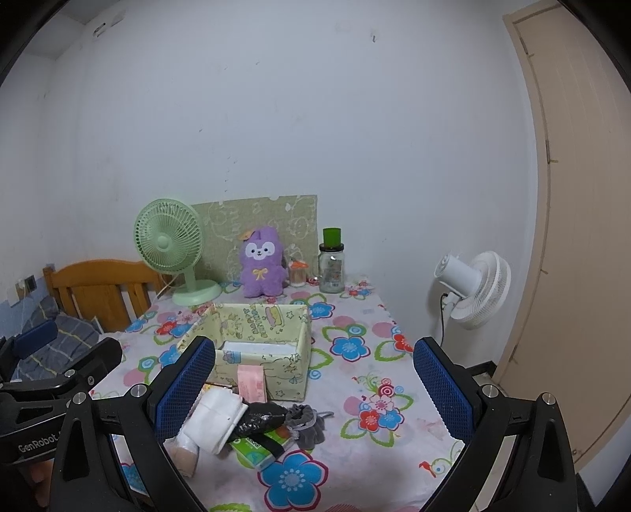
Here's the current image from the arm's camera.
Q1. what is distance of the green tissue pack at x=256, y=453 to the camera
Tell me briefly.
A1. Close to 22.4 cm.

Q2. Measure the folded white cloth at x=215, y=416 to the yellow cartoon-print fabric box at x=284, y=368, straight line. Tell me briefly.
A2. Best guess: 11.4 cm.

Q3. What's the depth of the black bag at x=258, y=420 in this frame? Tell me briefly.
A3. Maybe 25.3 cm.

